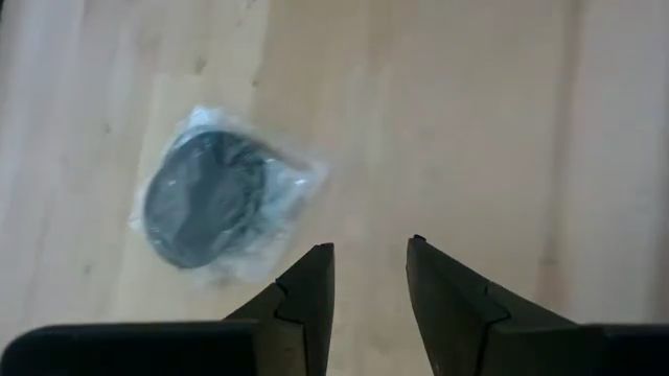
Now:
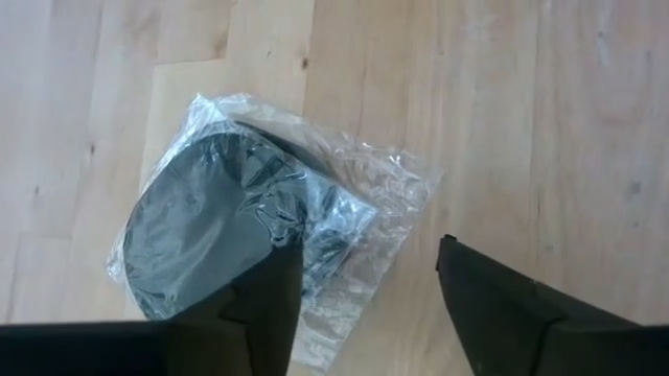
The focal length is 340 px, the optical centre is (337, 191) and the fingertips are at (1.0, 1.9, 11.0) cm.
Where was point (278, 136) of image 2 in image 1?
[243, 134]
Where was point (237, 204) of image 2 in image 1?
[221, 175]
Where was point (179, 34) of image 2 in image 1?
[173, 54]
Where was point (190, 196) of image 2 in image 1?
[191, 171]
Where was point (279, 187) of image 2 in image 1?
[245, 166]
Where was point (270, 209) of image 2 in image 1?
[242, 179]
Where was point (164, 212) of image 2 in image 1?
[174, 182]
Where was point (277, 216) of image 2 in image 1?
[245, 184]
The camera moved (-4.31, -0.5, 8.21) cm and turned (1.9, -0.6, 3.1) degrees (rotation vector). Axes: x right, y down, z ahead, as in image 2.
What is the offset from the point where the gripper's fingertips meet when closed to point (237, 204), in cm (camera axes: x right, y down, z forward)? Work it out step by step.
Match in image 1: (221, 175)
Lens distortion: too large to triangulate
Depth ≈ 13.9 cm
Right of the camera = (x - centre x) · depth / focal length = (237 - 337) · 13.9 / 340 = -4.1 cm
Down from the camera = (y - centre y) · depth / focal length = (204 - 191) · 13.9 / 340 = 0.5 cm
Offset = (right, down, depth) - fingertips = (-4.1, 0.5, 13.9) - (1.0, 1.9, 11.0) = (-5.1, -1.4, 2.9) cm
Between the fingers? no
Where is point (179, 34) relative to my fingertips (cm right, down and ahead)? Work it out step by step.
Match in image 1: (173, 54)
Lens distortion: small
With the camera's turn undone = (173, 54) rotated by (-1.9, 0.6, -3.1) degrees = (173, 76)
Disparity in y = 76 - 34 = 42 px
Pixels from centre = 76 - 191 = -115 px
Depth = (focal length · move down - pixels from centre · move ahead) / disparity = (340 · (-0.5) - (-115) · 8.21) / 42 = (-170 - (-944.15)) / 42 = 774.15 / 42 = 18.4 cm
Right of the camera ≈ -8.7 cm
Down from the camera ≈ -8.6 cm
Offset = (right, down, depth) - fingertips = (-8.7, -8.6, 18.4) - (1.0, 1.9, 11.0) = (-9.7, -10.5, 7.4) cm
Between the fingers? no
